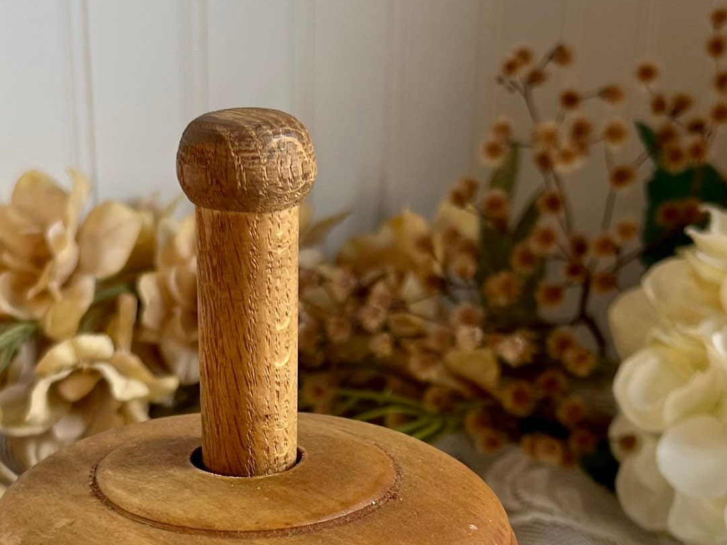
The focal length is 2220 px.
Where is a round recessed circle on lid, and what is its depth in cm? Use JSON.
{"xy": [242, 499], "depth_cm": 44.6}
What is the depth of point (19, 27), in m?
0.660
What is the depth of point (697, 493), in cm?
64.3
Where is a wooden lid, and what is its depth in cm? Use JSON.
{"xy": [246, 539], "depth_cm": 43.1}
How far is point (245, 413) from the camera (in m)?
0.456
